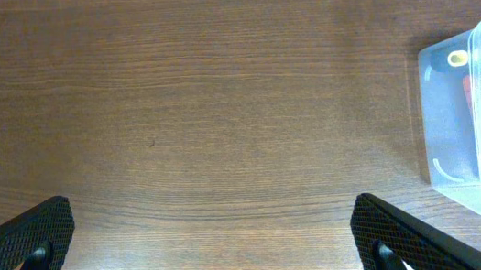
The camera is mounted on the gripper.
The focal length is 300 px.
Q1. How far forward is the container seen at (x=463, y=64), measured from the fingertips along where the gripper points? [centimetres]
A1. 16.9 cm

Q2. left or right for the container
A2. right

